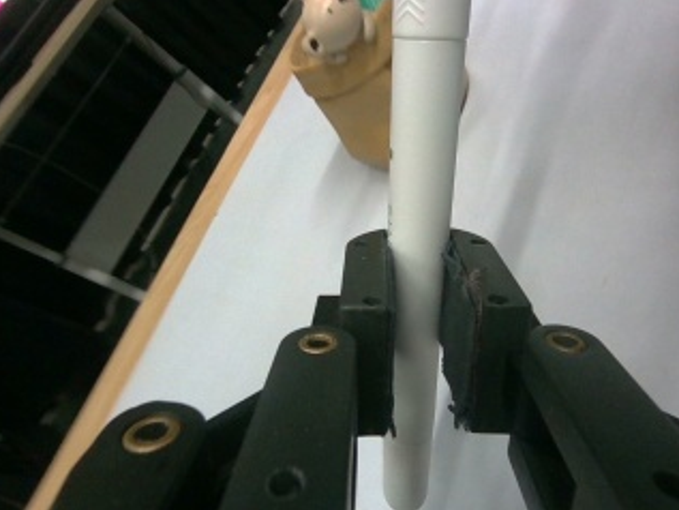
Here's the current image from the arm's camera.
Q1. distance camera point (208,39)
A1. 2.226 meters

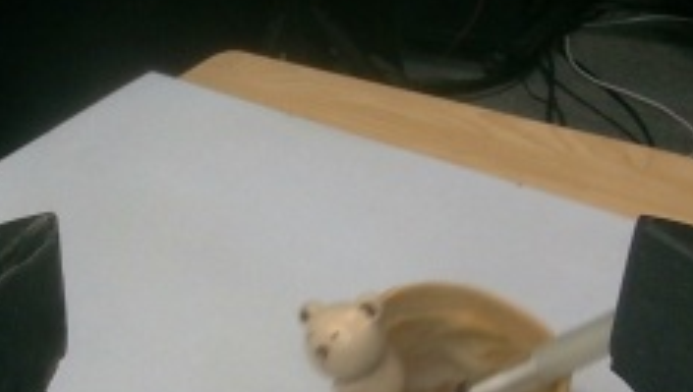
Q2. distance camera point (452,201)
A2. 0.406 meters

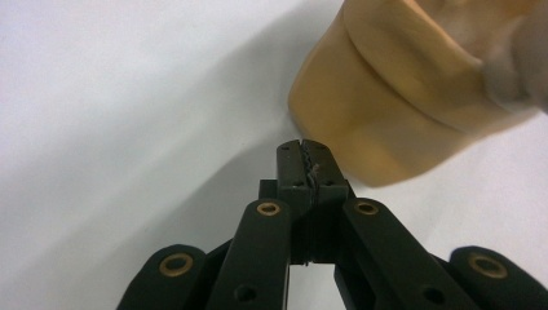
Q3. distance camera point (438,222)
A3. 0.129 meters

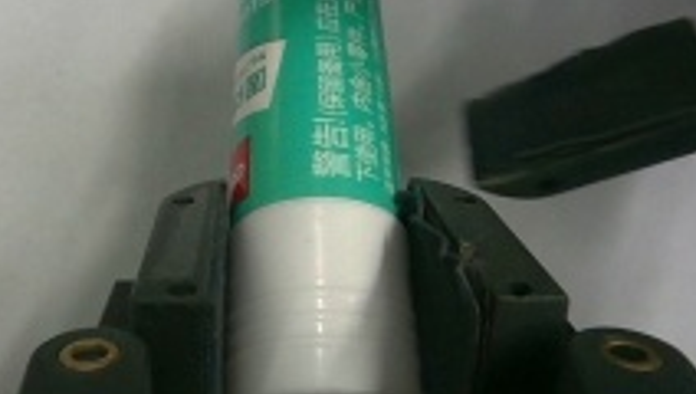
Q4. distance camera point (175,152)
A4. 0.159 meters

